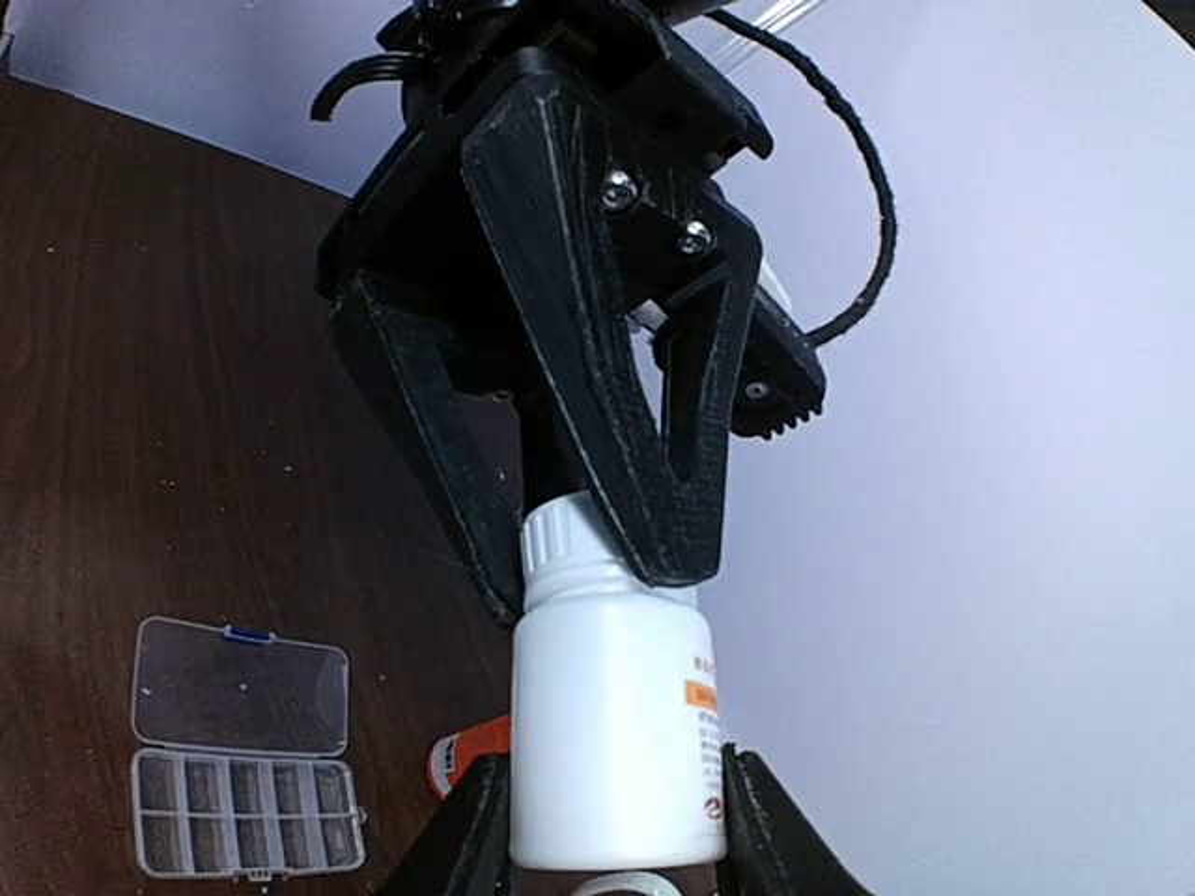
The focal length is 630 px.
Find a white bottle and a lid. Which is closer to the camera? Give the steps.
White bottle: at (617, 760), depth: about 7.8 cm
Lid: at (226, 689), depth: about 29.1 cm
Compare the depths: 7.8 < 29.1
Answer: white bottle
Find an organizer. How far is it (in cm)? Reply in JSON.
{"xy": [243, 794], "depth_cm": 26.2}
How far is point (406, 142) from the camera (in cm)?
11.2
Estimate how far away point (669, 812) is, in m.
0.074
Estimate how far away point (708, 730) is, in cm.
8.6
